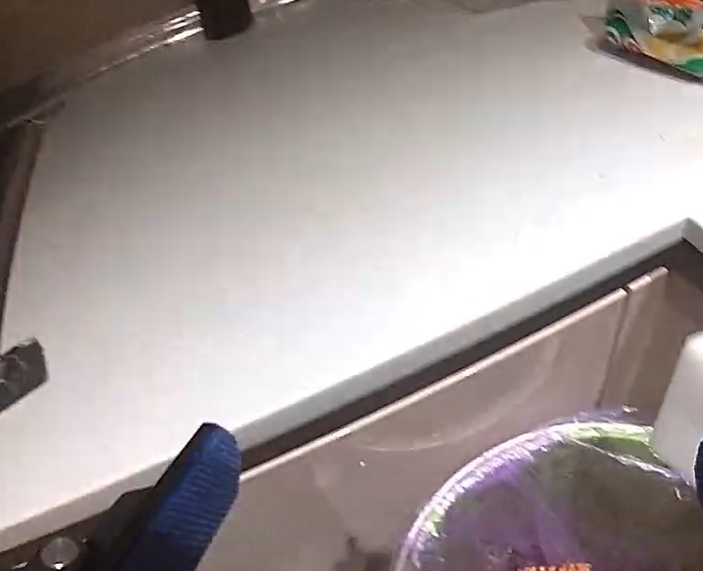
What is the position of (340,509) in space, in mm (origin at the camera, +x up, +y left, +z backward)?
(-147, 11, -354)

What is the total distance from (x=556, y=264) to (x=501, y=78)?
0.22m

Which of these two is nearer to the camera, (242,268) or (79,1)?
(242,268)

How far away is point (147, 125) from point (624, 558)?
1.896ft

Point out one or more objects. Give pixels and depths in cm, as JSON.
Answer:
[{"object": "white counter", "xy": [340, 200], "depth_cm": 35.0}, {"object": "crushed can", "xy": [670, 30], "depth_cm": 37.2}]

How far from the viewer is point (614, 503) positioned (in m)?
0.37

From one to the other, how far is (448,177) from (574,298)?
10.9 centimetres

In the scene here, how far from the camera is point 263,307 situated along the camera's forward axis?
0.30 m

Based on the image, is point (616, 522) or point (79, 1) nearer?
point (616, 522)

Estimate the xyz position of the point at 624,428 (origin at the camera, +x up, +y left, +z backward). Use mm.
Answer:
(-103, -190, -357)

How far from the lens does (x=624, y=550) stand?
39.9cm

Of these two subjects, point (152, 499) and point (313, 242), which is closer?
point (152, 499)

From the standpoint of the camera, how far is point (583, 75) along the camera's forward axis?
416 mm

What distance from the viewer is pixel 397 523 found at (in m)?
0.40

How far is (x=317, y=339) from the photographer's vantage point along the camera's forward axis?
0.28m

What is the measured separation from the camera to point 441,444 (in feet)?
1.16

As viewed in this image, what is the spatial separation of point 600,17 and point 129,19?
564 mm

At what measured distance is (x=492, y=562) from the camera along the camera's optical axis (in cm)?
41.8
